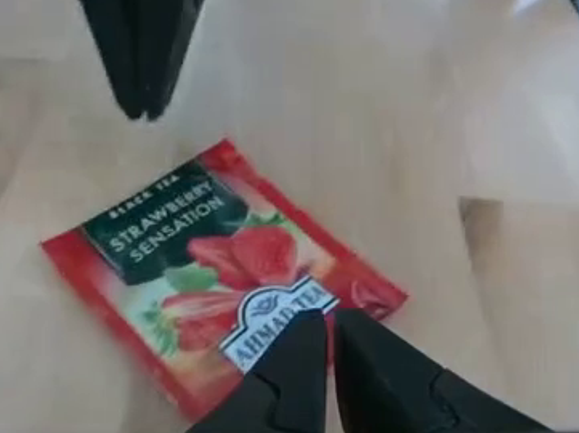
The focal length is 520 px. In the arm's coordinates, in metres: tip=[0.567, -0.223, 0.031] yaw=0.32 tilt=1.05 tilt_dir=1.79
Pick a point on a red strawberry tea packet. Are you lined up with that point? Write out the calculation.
Red strawberry tea packet: at (178, 263)
Spot straight below the gripper: (298, 378)
Gap right in the image ≈ -0.033 m
Gap up in the image ≈ 0.027 m
Image right, in the arm's axes = (cos(yaw), sin(yaw)) = (cos(0.32), sin(0.32)) = (0.949, 0.315)
Image up, in the arm's axes = (-sin(yaw), cos(yaw)) = (-0.315, 0.949)
Move = gap right × image right + gap up × image up = -0.033 × (0.949, 0.315) + 0.027 × (-0.315, 0.949) = (-0.040, 0.015) m
Target = tip + move = (0.567, -0.223) + (-0.040, 0.015) = (0.527, -0.208) m
Length of the move = √((-0.040)² + 0.015²) = 0.043 m
Lined up (within 0.02 m)? 0.043 ≥ 0.02, so no
